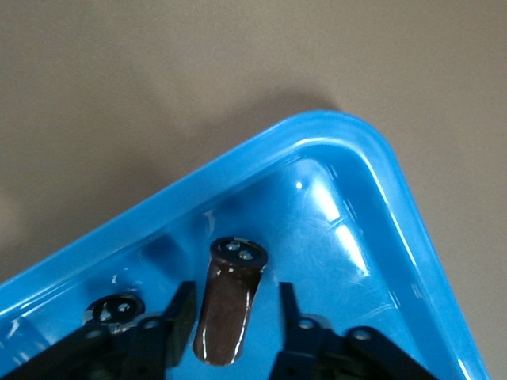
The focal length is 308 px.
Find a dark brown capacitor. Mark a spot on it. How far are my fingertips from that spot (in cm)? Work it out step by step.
Where the fingertips would meet: at (236, 309), depth ≈ 16.4 cm
Dark brown capacitor: at (228, 305), depth ≈ 14.4 cm
Forward = object depth - fingertip depth = 14.4 - 16.4 = -2.0 cm
Right of the fingertips ≈ -0.3 cm
Down from the fingertips ≈ -1.0 cm
Straight-line distance = √(forward² + right² + down²) = √((-2.0)² + (-0.3)² + (-1.0)²) = 2.3 cm
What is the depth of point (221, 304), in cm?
14.4
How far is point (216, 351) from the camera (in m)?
0.150
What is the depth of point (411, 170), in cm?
16.3
